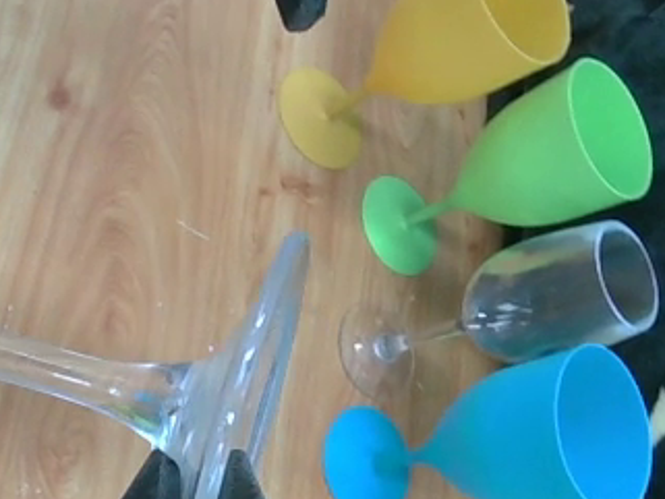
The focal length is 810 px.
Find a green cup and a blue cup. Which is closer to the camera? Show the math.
Green cup: at (562, 156), depth ≈ 44.0 cm
Blue cup: at (547, 439), depth ≈ 36.8 cm
Depths: 36.8 < 44.0
Closer: blue cup
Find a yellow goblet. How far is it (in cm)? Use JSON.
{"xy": [479, 21], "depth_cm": 41.0}
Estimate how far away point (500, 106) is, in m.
0.671
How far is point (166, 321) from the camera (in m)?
0.453
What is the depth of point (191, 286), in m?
0.468
